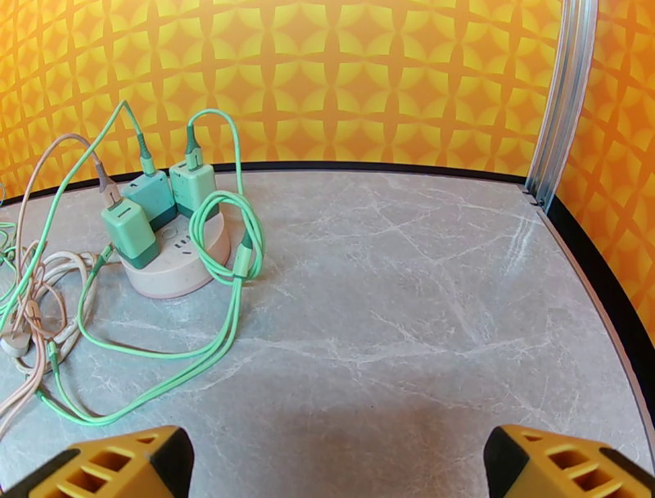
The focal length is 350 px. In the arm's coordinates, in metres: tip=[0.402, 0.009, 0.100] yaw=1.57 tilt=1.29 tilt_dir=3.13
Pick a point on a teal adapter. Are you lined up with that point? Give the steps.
Teal adapter: pixel (148, 191)
Where the gripper would land, going straight down: (335, 490)
Gap right in the picture: about -0.154 m
Gap up in the picture: about 0.187 m
Picture right, in the arm's axes = (cos(yaw), sin(yaw)) = (cos(1.57), sin(1.57)) = (0.001, 1.000)
Picture up, in the arm's axes = (-sin(yaw), cos(yaw)) = (-1.000, 0.001)
Move = gap right * picture right + gap up * picture up = -0.154 * (0.001, 1.000) + 0.187 * (-1.000, 0.001) = (-0.187, -0.154) m
Goal = tip + move = (0.402, 0.009) + (-0.187, -0.154) = (0.215, -0.145) m
Length of the move = sqrt((-0.187)^2 + (-0.154)^2) = 0.242 m
Lined up (within 0.02 m)? 0.242 >= 0.02, so no
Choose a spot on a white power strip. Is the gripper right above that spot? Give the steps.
White power strip: pixel (176, 273)
Where the gripper would land, going straight down: (335, 490)
Gap right in the picture: about -0.120 m
Gap up in the picture: about 0.138 m
Picture right, in the arm's axes = (cos(yaw), sin(yaw)) = (cos(1.57), sin(1.57)) = (0.001, 1.000)
Picture up, in the arm's axes = (-sin(yaw), cos(yaw)) = (-1.000, 0.001)
Move = gap right * picture right + gap up * picture up = -0.120 * (0.001, 1.000) + 0.138 * (-1.000, 0.001) = (-0.138, -0.120) m
Goal = tip + move = (0.402, 0.009) + (-0.138, -0.120) = (0.264, -0.111) m
Length of the move = sqrt((-0.138)^2 + (-0.120)^2) = 0.183 m
Lined up (within 0.02 m)? 0.183 >= 0.02, so no
